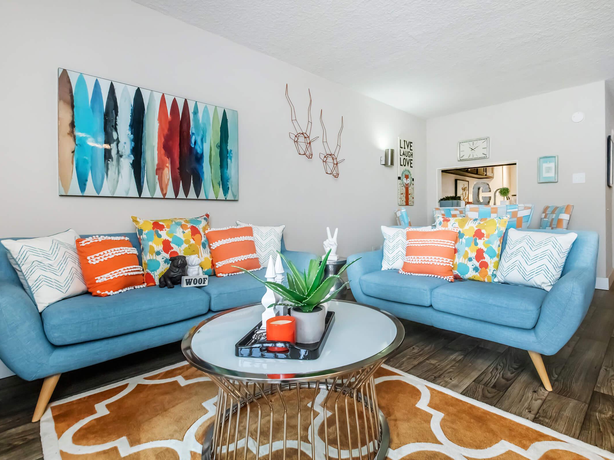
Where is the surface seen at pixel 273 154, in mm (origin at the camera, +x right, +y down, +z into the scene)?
(-341, -782, 3516)

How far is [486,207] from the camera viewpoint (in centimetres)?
304

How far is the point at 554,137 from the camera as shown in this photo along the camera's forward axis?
4.41m

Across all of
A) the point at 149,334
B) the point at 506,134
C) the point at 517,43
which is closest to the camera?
the point at 149,334

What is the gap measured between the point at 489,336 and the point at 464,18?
2472mm

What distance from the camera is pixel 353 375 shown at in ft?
5.90

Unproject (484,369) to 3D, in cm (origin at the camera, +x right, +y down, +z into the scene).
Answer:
(105, 83, 199)

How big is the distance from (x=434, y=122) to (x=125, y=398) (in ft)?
18.4

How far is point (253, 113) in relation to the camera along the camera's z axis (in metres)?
3.35

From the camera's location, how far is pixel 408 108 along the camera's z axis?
16.7ft

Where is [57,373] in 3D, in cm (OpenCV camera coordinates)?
(-120, 69, 167)

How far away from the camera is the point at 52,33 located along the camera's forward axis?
88.6 inches

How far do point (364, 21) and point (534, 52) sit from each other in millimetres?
1845

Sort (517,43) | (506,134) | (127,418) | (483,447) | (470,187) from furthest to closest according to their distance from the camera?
(470,187)
(506,134)
(517,43)
(127,418)
(483,447)

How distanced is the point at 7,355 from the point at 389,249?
2.44m

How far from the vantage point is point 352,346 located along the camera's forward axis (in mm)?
1255

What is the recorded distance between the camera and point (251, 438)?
1428mm

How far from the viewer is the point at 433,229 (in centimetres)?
262

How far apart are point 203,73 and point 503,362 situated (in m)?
3.18

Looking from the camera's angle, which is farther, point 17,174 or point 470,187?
point 470,187

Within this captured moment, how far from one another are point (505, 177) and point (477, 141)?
3330mm

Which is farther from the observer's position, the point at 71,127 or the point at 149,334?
the point at 71,127

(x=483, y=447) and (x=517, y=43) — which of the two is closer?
(x=483, y=447)
